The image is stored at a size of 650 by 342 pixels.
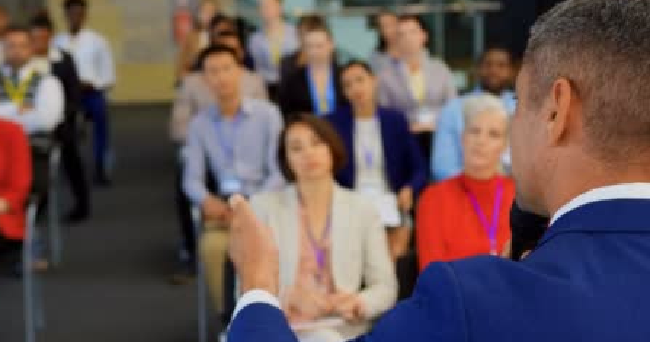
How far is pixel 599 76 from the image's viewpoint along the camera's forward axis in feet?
3.59

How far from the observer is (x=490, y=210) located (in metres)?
4.28

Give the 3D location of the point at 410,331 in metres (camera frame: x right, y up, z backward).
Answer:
(0.07, -0.14, -1.05)

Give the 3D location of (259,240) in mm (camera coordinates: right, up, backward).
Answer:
(-75, -80, -1382)

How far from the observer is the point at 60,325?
231 inches

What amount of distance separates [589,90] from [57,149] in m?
5.85

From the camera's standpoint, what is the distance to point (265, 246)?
1.38 metres

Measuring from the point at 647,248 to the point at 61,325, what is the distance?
5.08m

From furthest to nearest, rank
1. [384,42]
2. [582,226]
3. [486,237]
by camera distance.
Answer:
1. [384,42]
2. [486,237]
3. [582,226]

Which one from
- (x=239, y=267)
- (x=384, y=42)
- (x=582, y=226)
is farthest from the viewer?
(x=384, y=42)

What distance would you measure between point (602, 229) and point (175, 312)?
16.7ft

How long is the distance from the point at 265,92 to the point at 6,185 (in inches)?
92.9

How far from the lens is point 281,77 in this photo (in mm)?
8481

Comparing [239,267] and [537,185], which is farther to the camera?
[239,267]

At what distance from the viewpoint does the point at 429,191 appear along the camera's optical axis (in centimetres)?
432

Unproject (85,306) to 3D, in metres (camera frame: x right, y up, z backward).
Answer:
(-1.22, -0.69, -6.19)

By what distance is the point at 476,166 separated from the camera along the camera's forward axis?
14.5 feet

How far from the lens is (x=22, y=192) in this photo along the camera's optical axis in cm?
579

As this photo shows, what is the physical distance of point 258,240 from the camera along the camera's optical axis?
4.54ft

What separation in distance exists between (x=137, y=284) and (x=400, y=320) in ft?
18.6

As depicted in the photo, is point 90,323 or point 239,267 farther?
point 90,323

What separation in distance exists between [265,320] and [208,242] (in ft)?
14.1

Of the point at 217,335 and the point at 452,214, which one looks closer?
the point at 452,214
